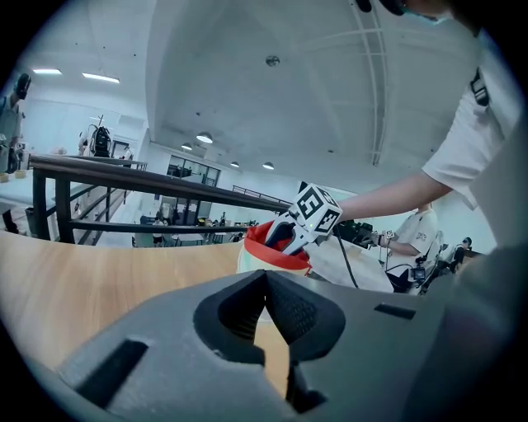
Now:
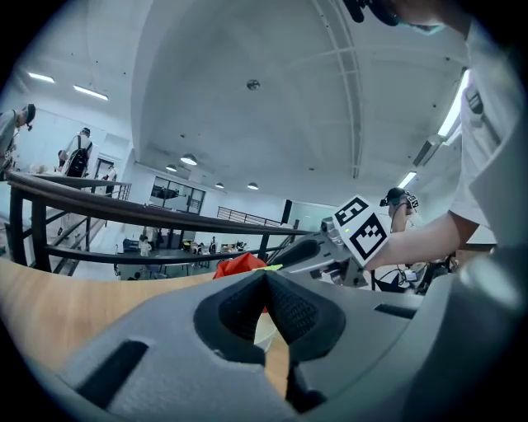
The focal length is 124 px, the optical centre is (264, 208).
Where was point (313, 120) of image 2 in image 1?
[334, 101]
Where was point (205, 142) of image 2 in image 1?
[221, 120]
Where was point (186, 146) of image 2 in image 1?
[201, 124]
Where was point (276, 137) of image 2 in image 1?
[295, 116]
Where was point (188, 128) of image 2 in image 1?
[204, 106]
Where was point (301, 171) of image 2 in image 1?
[319, 153]
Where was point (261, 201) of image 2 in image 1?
[276, 182]
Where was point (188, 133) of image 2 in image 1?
[203, 111]
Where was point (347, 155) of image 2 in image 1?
[369, 140]
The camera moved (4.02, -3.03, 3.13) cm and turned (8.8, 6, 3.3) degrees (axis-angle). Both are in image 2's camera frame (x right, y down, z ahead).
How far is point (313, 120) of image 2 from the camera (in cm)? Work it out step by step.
Same point in image 1: (334, 101)
Lens distortion: too large to triangulate
Depth ≈ 250.1 cm
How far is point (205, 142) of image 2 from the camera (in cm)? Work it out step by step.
Same point in image 1: (221, 120)
Lens distortion: too large to triangulate
Depth ≈ 393.1 cm
